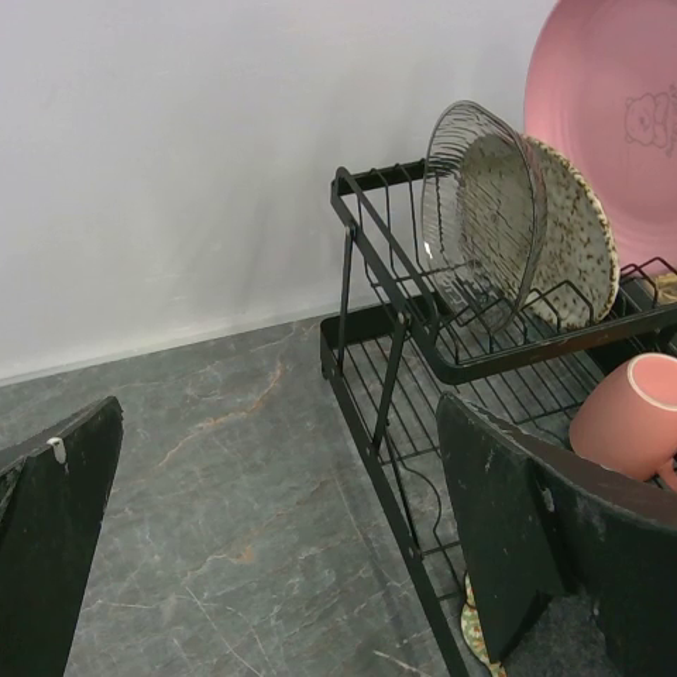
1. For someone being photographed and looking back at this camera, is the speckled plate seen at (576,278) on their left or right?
left
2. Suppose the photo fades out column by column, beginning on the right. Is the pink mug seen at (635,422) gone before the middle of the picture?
yes
